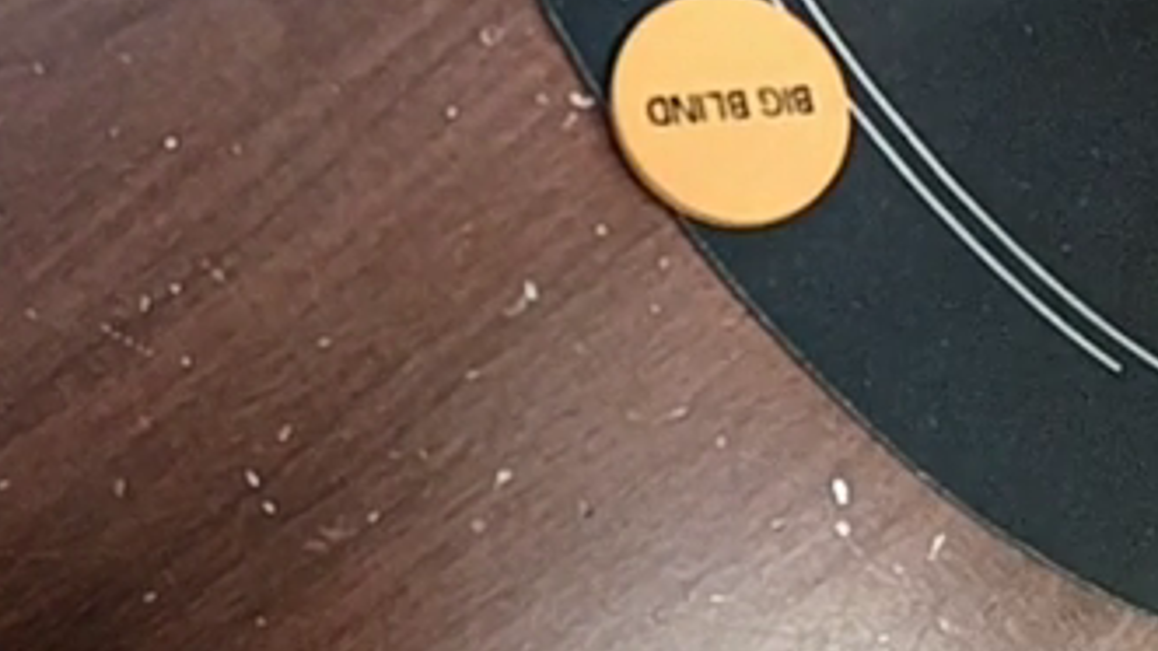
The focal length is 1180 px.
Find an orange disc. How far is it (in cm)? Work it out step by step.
Pixel: (732, 113)
Endpoints: (641, 20), (816, 195)
Size in the image = √((816 - 641)² + (195 - 20)²) = 247 px
Actual size ≈ 4.8 cm
Depth = focal length × actual size / size in the image = 1180 × 4.8 / 247 = 22.9 cm
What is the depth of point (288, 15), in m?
0.226
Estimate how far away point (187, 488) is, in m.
0.208
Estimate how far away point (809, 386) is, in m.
0.218
